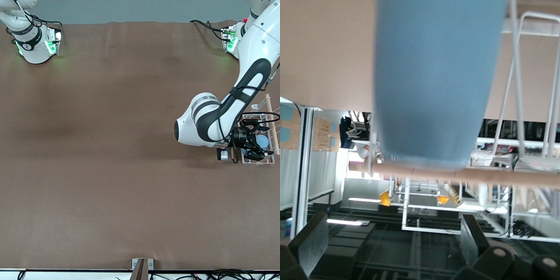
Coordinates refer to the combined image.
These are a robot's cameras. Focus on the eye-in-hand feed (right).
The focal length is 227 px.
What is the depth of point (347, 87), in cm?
56.3
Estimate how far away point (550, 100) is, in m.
0.54
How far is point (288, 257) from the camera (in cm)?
10.0
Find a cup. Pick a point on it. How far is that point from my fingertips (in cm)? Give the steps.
Where the fingertips would meet: at (394, 227), depth ≈ 16.4 cm
Cup: at (436, 81), depth ≈ 17.8 cm
Forward = object depth − fingertip depth = 17.8 − 16.4 = 1.4 cm
Right of the fingertips ≈ 3.2 cm
Down from the fingertips ≈ -11.0 cm
Straight-line distance = √(forward² + right² + down²) = √(1.4² + 3.2² + (-11.0)²) = 11.5 cm
